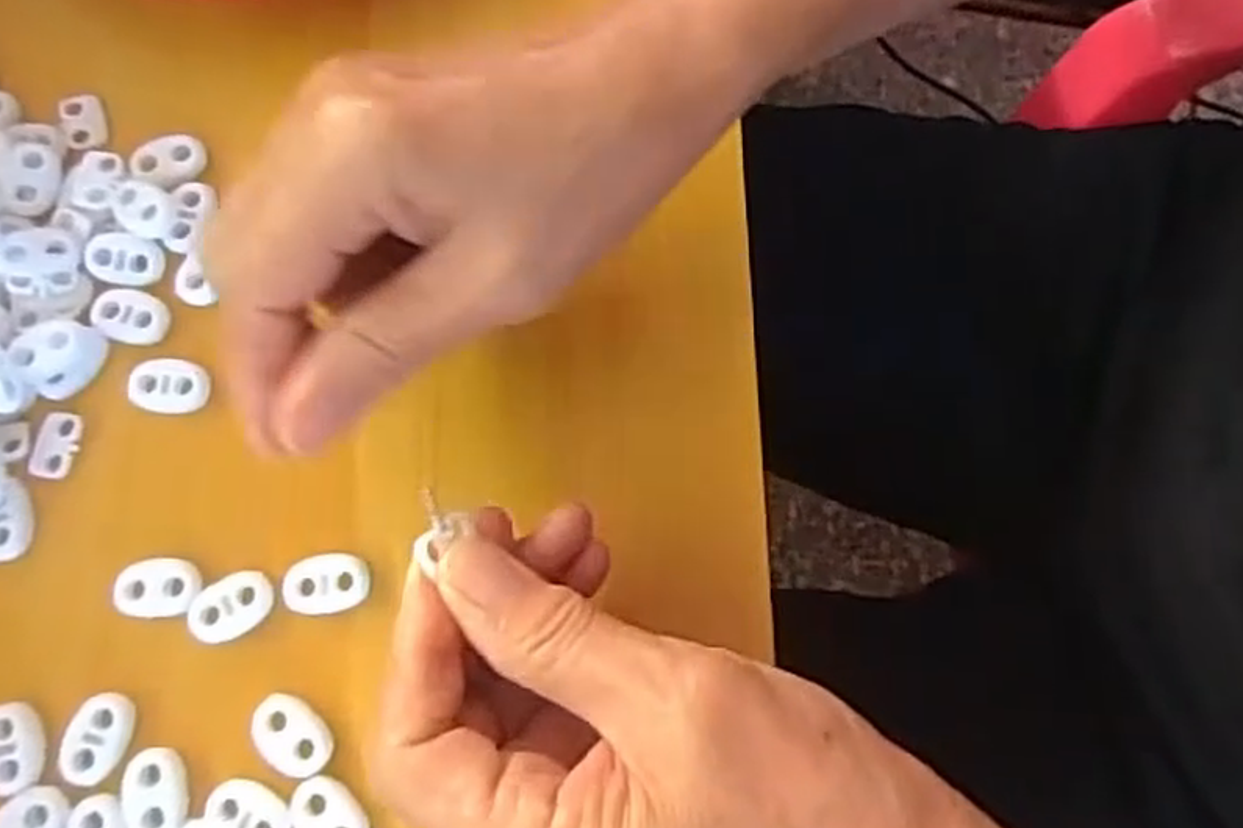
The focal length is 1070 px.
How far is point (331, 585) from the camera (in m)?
0.289
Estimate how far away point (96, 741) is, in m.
0.276
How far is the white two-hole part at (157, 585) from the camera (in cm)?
28.9
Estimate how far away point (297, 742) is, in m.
0.278
